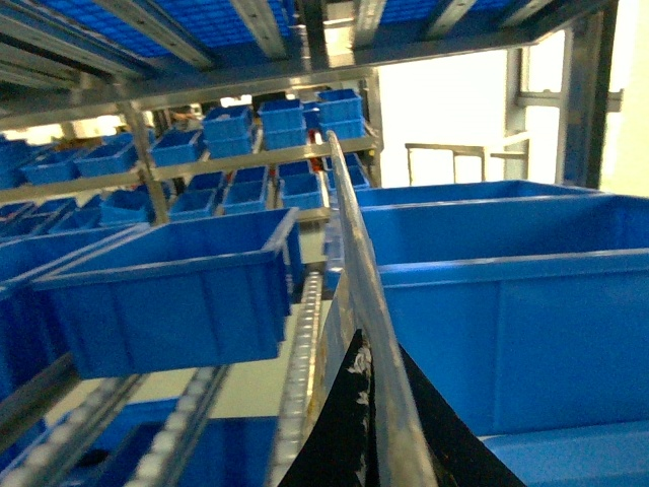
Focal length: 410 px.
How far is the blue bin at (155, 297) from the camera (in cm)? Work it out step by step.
Real size ≈ 33.9 cm
Edge pixels: (54, 309), (286, 283)
Size in the image = √((286 - 54)² + (309 - 283)²) = 233 px
Distance = focal length × real size / size in the image = 410 × 33.9 / 233 = 59.7 cm
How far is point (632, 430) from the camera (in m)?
0.37
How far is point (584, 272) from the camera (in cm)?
33.3
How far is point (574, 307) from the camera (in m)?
0.34
